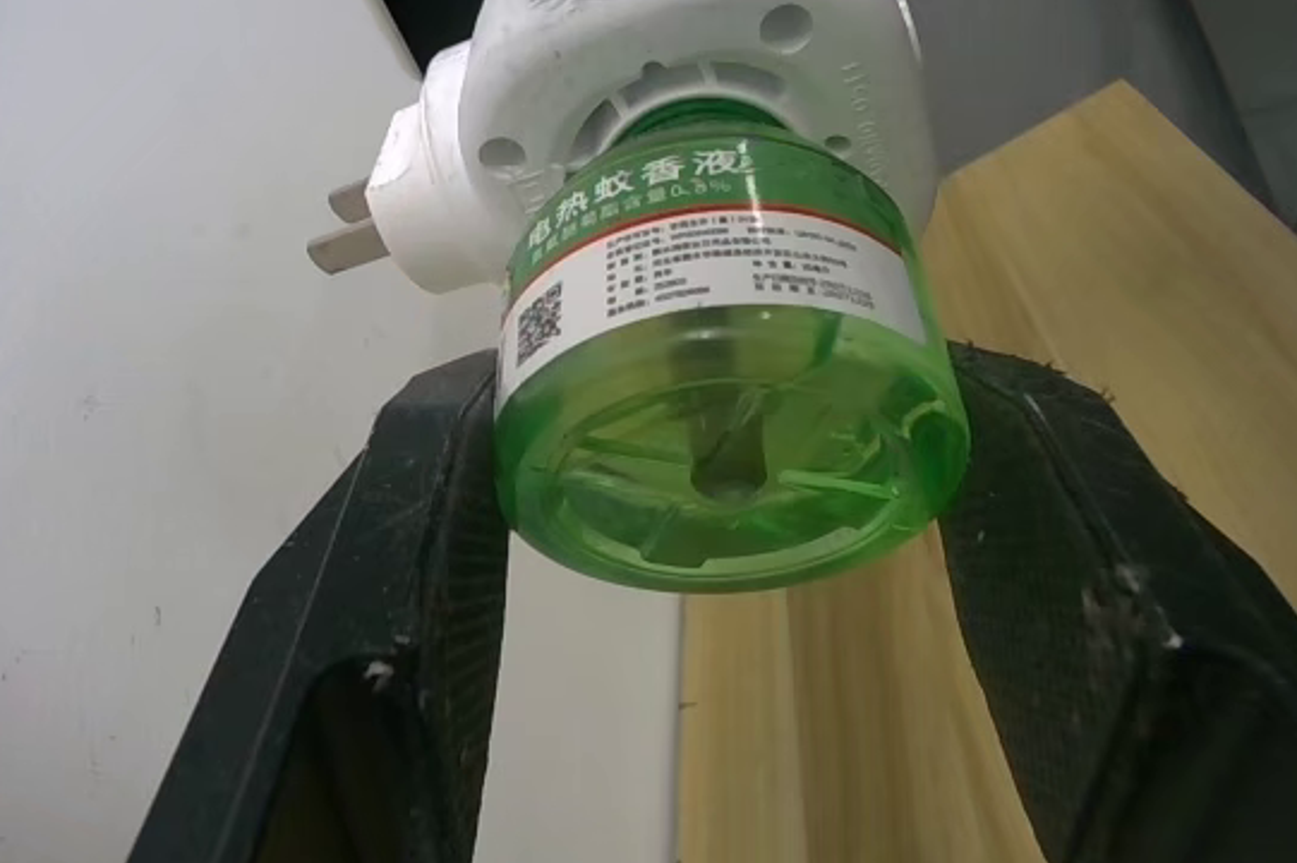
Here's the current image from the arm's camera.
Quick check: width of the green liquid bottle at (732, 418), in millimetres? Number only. 38
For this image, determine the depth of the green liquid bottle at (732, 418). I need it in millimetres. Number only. 78
